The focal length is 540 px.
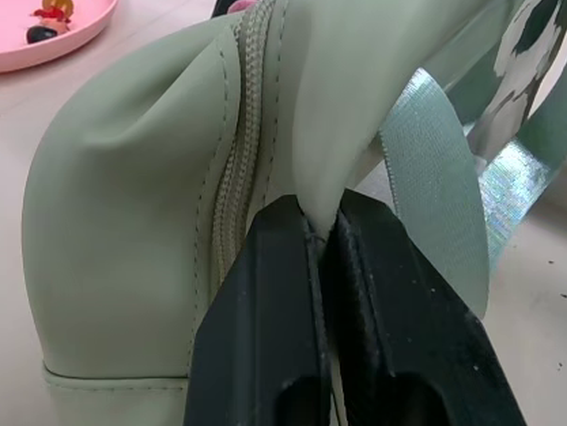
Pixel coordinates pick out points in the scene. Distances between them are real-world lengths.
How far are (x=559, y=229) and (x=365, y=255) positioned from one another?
254 mm

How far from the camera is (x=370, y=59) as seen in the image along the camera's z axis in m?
0.090

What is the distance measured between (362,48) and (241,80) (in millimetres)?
24

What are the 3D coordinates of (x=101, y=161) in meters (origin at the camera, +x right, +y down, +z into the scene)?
(-0.036, -0.010, 0.104)

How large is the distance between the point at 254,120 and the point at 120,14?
1.280 feet

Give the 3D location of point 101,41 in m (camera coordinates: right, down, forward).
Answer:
(-0.139, -0.132, 0.401)

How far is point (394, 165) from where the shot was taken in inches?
4.20

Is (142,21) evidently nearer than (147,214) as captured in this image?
No

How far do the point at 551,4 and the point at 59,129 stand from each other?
0.472 feet

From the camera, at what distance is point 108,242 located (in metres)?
0.113

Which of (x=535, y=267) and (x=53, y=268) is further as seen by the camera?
(x=535, y=267)

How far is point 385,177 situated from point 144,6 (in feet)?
1.352

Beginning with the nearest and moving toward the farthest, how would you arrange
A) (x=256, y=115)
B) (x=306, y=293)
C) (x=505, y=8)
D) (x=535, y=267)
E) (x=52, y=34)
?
1. (x=306, y=293)
2. (x=256, y=115)
3. (x=505, y=8)
4. (x=535, y=267)
5. (x=52, y=34)

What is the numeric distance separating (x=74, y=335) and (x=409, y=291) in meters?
0.084

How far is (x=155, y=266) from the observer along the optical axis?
0.115m

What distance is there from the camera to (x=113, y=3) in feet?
1.307

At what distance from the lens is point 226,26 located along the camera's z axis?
0.104 m

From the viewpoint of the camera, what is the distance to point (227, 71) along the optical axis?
3.94 inches

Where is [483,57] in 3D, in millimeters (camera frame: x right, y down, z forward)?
(52, -40, 139)

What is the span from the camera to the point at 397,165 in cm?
10.7

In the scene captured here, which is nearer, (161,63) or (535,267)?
(161,63)

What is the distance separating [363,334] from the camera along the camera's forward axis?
0.213 feet

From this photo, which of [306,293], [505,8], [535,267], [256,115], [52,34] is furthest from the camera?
[52,34]
